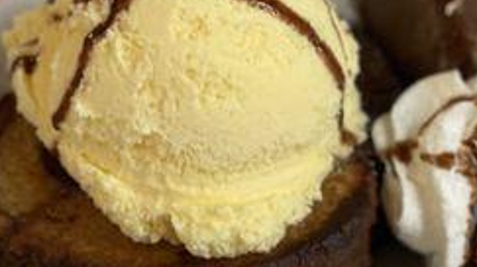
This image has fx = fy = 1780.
Find the distance between the vanilla ice cream scoop at (193,83) and the camera. In inches, please. No need to be exact. Number only.
Answer:
14
